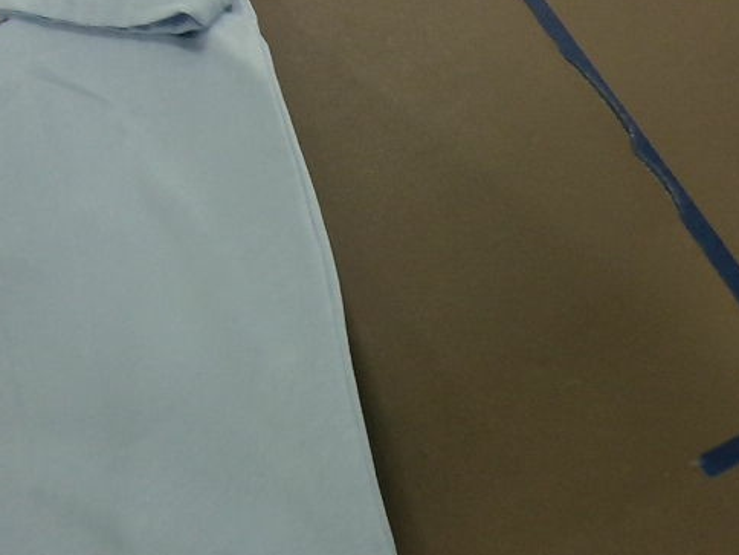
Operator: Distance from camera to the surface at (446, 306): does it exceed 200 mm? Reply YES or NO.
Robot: YES.
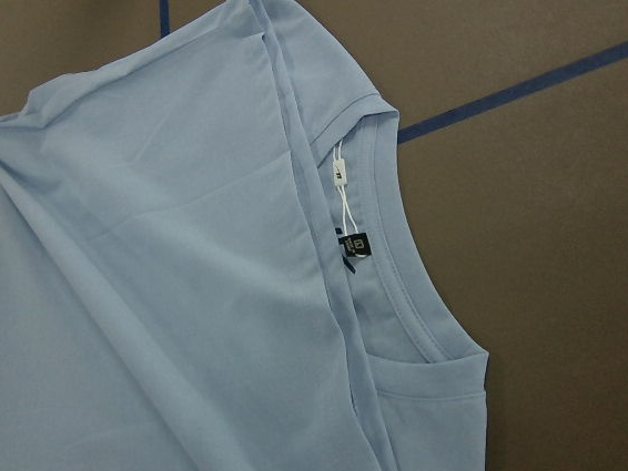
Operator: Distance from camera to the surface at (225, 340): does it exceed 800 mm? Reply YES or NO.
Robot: NO.
